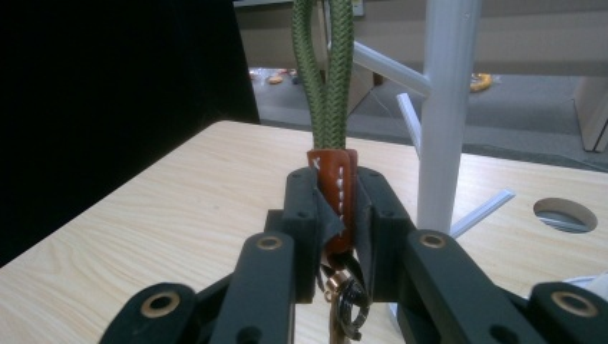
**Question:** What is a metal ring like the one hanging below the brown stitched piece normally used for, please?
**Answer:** Holding keys or small items

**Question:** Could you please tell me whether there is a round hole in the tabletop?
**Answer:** Yes, there is a round hole in the tabletop.

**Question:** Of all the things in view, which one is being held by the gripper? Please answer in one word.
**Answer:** Lanyard

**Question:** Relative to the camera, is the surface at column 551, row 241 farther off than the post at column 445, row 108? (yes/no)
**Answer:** yes

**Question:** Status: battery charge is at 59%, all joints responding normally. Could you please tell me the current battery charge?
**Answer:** 59%

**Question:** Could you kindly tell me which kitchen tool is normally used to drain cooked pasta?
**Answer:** A colander

